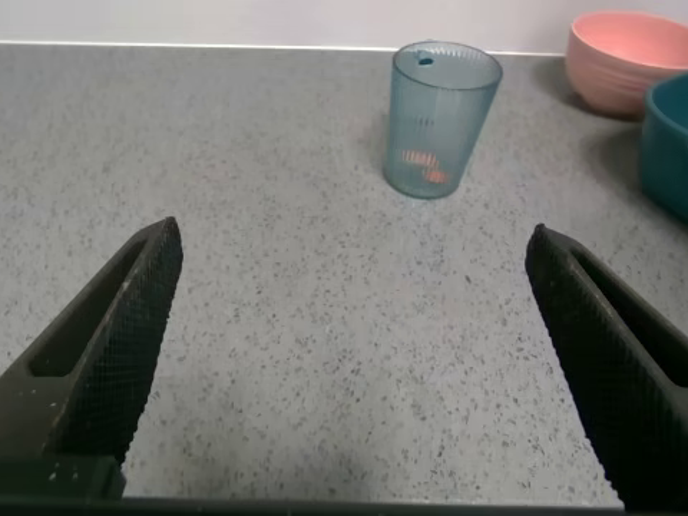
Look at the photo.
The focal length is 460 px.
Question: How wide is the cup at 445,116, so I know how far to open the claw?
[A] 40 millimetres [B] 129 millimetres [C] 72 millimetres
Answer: C

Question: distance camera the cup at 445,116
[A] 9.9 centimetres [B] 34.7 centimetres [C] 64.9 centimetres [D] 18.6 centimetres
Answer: B

